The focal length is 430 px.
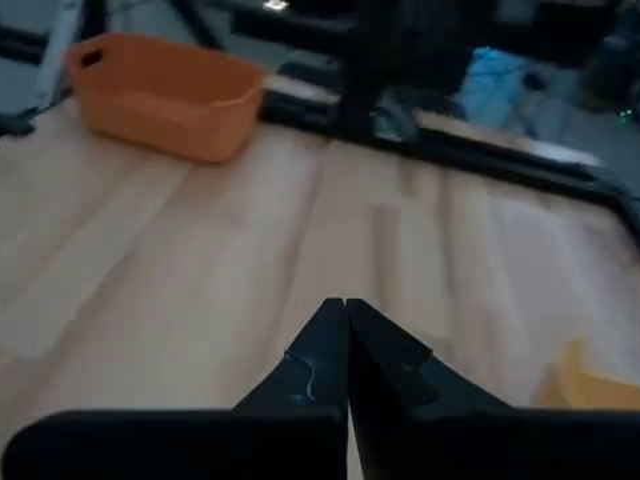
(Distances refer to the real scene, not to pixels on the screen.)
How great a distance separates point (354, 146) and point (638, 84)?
4.490 meters

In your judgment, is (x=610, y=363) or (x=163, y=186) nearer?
(x=610, y=363)

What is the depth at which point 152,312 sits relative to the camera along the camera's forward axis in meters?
0.307

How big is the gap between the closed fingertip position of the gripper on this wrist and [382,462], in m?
0.042

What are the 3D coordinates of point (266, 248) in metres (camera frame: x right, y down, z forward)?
(-0.049, 0.008, 0.388)

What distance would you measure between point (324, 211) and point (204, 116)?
15.4cm

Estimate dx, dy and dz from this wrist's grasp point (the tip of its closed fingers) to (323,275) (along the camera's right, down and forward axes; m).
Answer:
(-0.003, 0.011, 0.267)

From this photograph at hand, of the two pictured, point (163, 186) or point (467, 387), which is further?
point (163, 186)

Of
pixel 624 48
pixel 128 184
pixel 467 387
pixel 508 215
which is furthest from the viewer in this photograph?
pixel 624 48

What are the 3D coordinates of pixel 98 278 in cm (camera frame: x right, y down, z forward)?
(-16.9, 2.9, 32.1)

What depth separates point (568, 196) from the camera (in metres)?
0.595

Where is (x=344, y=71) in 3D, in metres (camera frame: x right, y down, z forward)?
(0.030, -0.211, 0.548)

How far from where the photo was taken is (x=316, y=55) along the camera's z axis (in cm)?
84.4

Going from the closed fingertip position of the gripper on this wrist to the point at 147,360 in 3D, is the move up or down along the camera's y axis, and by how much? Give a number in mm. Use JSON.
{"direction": "down", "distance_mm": 59}

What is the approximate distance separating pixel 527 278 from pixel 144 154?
418 millimetres

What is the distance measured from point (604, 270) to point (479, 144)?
0.794 feet

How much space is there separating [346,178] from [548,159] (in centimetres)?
33.0

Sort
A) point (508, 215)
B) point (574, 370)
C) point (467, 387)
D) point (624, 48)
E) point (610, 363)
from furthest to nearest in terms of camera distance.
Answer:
point (624, 48)
point (508, 215)
point (610, 363)
point (574, 370)
point (467, 387)

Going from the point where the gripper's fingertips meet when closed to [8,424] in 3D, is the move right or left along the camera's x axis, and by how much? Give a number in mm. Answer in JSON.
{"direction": "left", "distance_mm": 177}

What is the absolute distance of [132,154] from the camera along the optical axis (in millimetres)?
462

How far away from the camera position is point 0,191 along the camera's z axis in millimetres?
372

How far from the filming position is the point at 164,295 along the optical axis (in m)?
0.322

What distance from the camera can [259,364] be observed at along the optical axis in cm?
29.3

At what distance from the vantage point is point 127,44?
0.515m

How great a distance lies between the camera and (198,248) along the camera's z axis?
369 millimetres

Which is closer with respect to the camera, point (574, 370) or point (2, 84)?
point (574, 370)
